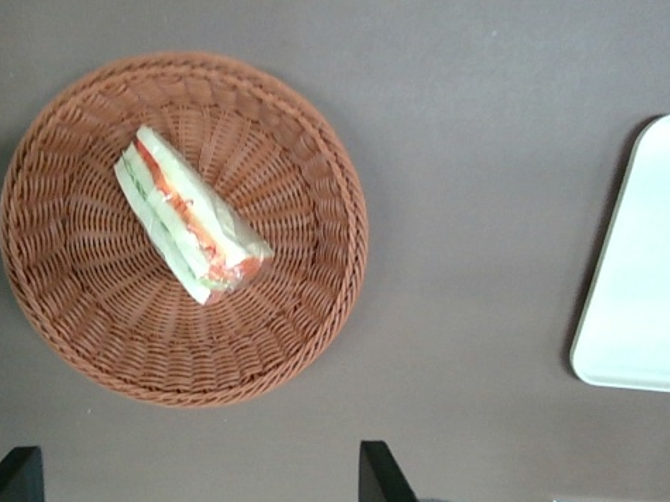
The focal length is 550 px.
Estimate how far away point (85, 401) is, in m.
0.534
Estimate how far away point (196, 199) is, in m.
0.389
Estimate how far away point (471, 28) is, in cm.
45.3
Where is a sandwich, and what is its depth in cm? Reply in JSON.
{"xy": [192, 216], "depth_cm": 38.4}
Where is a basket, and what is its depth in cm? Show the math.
Location: (62, 289)
Edge pixels: (183, 54), (183, 406)
Size in pixels = 406 - 54 = 352 px
Actual size: about 29.1 cm
Distance from the camera = focal length * actual size / size in pixels = 550 * 29.1 / 352 = 45.5 cm
